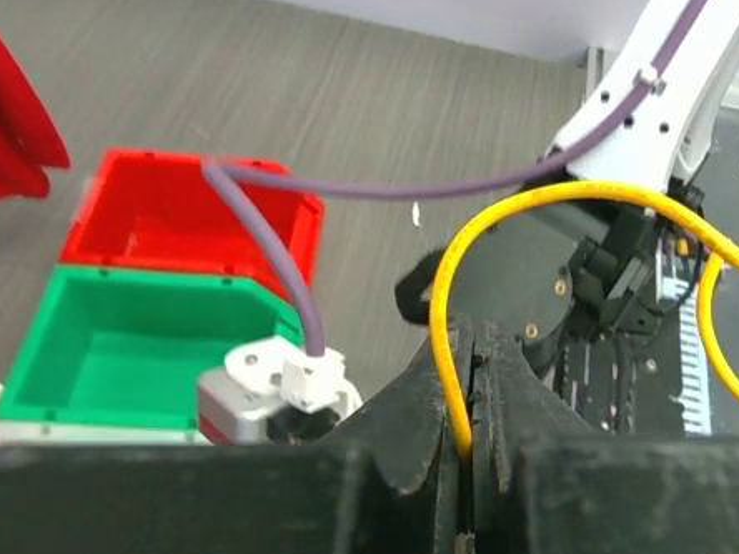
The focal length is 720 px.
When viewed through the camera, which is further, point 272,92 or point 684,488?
point 272,92

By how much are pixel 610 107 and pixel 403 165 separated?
0.402 meters

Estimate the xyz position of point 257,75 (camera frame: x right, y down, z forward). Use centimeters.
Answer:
(-12.0, -22.2, 80.4)

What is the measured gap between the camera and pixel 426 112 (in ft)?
2.575

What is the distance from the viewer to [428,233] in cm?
68.8

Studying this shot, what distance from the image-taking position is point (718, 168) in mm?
749

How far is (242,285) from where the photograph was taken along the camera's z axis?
1.821 feet

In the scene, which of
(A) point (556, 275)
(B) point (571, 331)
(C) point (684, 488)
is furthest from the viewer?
(B) point (571, 331)

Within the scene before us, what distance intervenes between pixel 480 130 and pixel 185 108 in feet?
1.012

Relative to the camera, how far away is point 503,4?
83.7 centimetres

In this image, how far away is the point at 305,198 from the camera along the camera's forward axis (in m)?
0.642

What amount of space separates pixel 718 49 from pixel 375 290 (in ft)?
1.263

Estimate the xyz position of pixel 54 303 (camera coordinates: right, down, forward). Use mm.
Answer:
(-217, 17, 542)

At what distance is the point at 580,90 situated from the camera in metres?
0.816

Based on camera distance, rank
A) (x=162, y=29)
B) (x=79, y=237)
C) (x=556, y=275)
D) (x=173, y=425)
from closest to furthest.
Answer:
(x=556, y=275)
(x=173, y=425)
(x=79, y=237)
(x=162, y=29)

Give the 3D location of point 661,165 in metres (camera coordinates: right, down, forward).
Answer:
(0.145, -0.055, 0.339)

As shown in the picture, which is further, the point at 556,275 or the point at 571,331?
the point at 571,331

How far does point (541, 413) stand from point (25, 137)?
553 millimetres

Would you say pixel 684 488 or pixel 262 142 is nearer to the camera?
pixel 684 488

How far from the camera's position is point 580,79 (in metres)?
0.829

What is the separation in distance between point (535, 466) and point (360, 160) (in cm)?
71.6

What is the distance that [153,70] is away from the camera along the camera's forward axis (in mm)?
801
